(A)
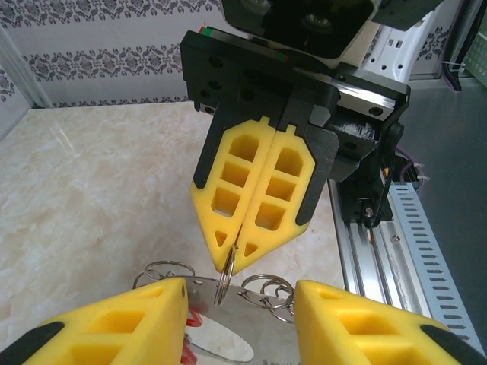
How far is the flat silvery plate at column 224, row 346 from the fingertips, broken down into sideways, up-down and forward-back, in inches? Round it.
left 1; down 10; forward 6
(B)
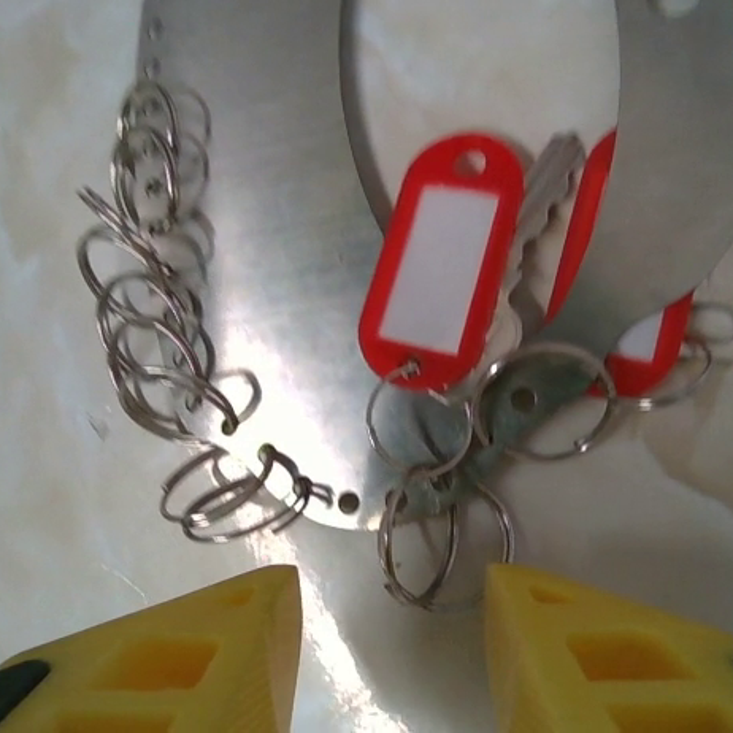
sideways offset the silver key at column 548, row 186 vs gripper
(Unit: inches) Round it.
right 1
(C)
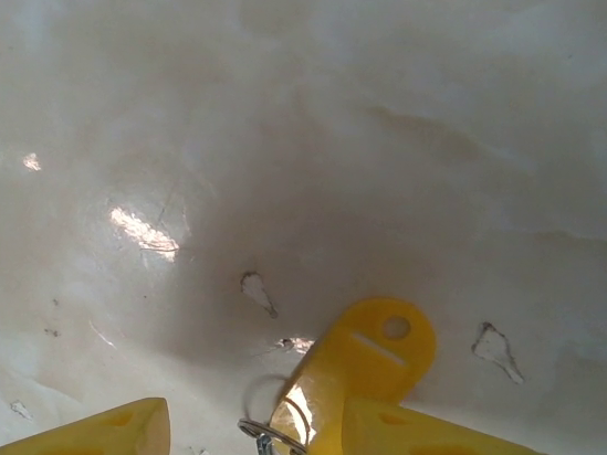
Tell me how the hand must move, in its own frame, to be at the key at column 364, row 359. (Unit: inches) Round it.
right 1; up 0; forward 0
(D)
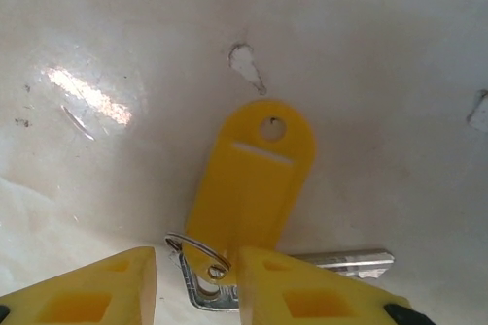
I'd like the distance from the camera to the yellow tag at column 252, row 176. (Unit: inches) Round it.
3
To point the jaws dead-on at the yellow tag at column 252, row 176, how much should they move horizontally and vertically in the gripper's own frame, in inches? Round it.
right 0; up 1
